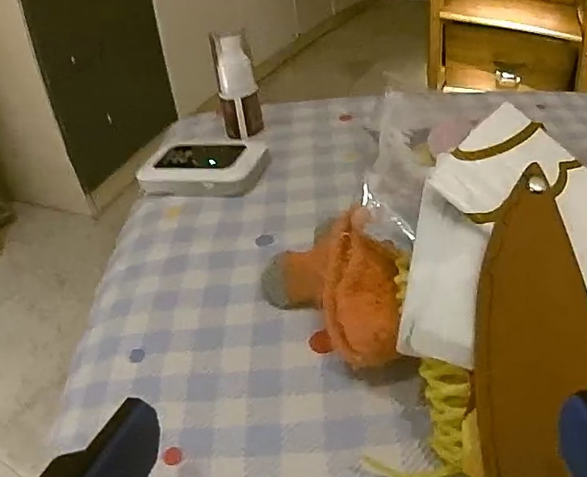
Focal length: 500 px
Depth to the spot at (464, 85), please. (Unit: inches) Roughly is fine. 57
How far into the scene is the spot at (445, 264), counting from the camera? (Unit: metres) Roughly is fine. 0.17
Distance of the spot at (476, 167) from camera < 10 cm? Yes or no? No
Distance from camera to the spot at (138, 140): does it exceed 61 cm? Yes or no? Yes
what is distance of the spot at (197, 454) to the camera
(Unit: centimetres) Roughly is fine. 20
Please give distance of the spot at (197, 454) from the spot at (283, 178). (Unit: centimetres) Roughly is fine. 21
